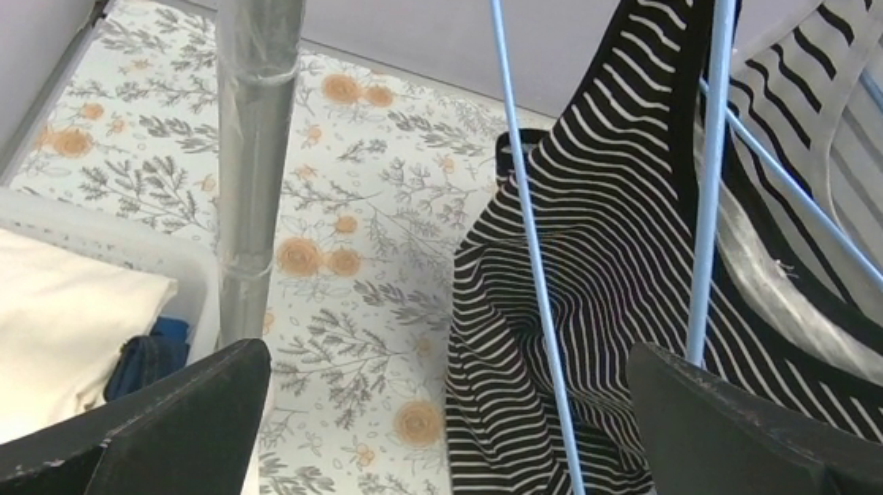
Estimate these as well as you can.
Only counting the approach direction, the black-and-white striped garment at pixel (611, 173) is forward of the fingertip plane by 18 centimetres.
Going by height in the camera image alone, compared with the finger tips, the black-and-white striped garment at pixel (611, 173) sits higher.
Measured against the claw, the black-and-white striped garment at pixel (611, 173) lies right.
